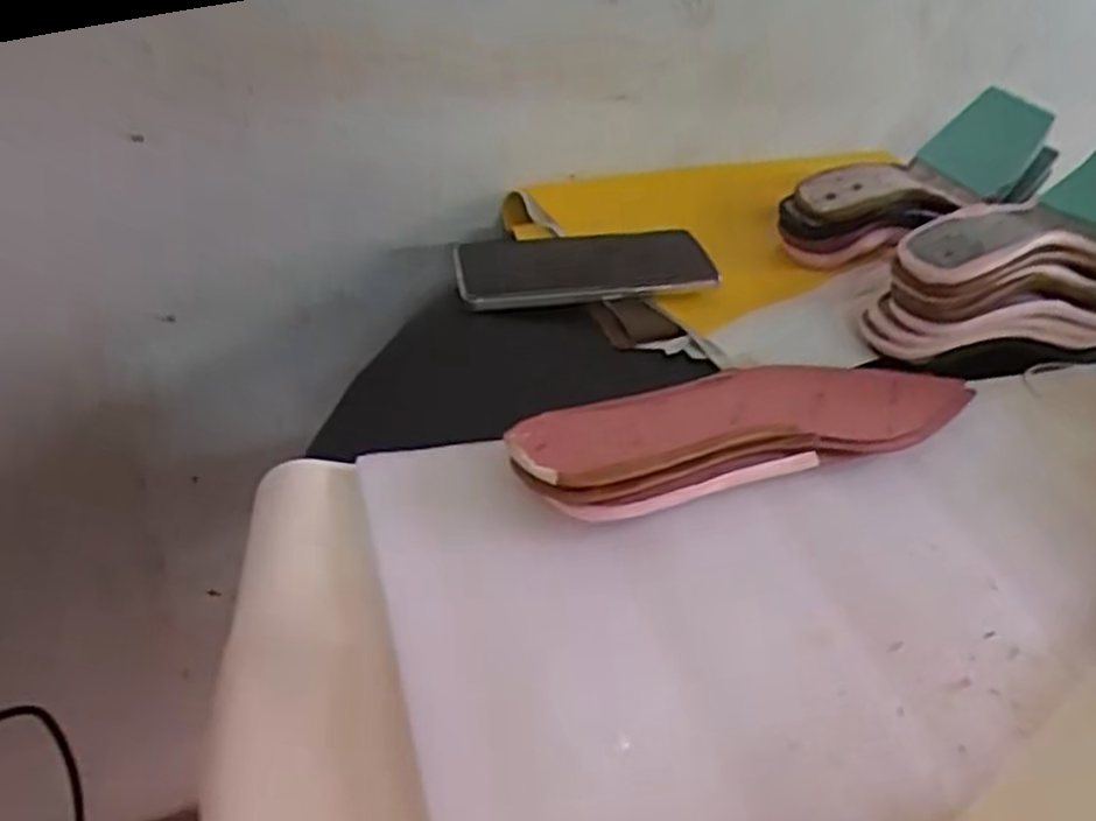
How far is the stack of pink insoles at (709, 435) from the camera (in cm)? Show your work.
Edge pixels: (525, 483), (961, 381)
True size ≈ 22.9 cm
Size in pixels = sqrt((961 - 525)^2 + (483 - 381)^2) = 448 px
Focal length ≈ 840 px
Distance from the camera = focal length * true size / size in pixels = 840 * 22.9 / 448 = 42.9 cm
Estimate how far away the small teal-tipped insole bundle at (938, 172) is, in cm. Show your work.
Edge pixels: (783, 248), (1054, 115)
True size ≈ 22.3 cm
Size in pixels = sqrt((1054 - 783)^2 + (248 - 115)^2) = 302 px
Distance from the camera = focal length * true size / size in pixels = 840 * 22.3 / 302 = 62.0 cm
